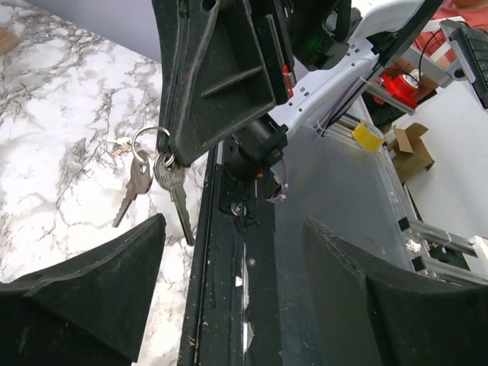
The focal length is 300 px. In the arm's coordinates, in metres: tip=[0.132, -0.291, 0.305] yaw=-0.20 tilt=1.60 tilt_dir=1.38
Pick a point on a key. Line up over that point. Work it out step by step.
Key: at (170, 179)
Where the gripper would land: (130, 351)
Gap right in the image ≈ -0.037 m, ignoring height (the point only appears right of the landing spot because of the viewpoint)
Gap up in the image ≈ 0.005 m
Image right, in the arm's axes = (cos(yaw), sin(yaw)) = (cos(-0.20), sin(-0.20)) = (0.980, -0.199)
Image up, in the arm's axes = (-sin(yaw), cos(yaw)) = (0.199, 0.980)
Move = gap right × image right + gap up × image up = -0.037 × (0.980, -0.199) + 0.005 × (0.199, 0.980) = (-0.035, 0.012) m
Goal = tip + move = (0.132, -0.291) + (-0.035, 0.012) = (0.097, -0.279) m
Distance to move = √((-0.035)² + 0.012²) = 0.037 m
Already lined up (within 0.02 m)? 0.037 ≥ 0.02, so no
